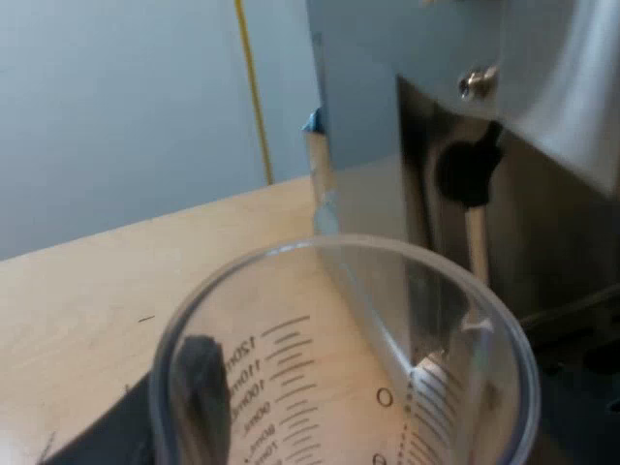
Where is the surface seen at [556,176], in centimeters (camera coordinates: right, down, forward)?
(11.2, -3.3, 27.7)

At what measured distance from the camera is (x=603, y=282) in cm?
33.7

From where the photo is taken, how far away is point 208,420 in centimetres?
10.5

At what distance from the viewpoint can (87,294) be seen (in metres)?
0.502

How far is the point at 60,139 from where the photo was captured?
96.7 centimetres

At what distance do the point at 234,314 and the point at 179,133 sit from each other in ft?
3.195

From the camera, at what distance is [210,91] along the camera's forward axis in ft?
3.294

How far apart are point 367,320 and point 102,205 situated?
1.023 m

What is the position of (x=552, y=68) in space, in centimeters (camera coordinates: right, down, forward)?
(6.0, -4.6, 15.1)

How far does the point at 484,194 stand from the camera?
0.800 ft

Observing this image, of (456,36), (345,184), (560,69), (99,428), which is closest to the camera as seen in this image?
(99,428)

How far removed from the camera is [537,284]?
1.036 feet

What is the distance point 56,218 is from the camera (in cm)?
103.6

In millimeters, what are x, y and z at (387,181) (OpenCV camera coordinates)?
(34, -32, 284)

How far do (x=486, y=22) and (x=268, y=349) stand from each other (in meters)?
0.121

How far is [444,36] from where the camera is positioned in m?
0.196

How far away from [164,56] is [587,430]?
3.207 feet

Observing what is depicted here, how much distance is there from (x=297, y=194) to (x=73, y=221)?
616 mm

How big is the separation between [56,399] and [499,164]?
1.104 ft

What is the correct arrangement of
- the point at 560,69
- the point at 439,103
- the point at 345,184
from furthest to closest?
1. the point at 345,184
2. the point at 439,103
3. the point at 560,69

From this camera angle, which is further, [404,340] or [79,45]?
[79,45]

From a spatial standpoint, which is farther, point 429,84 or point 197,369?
point 429,84

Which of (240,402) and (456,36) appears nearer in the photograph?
(240,402)
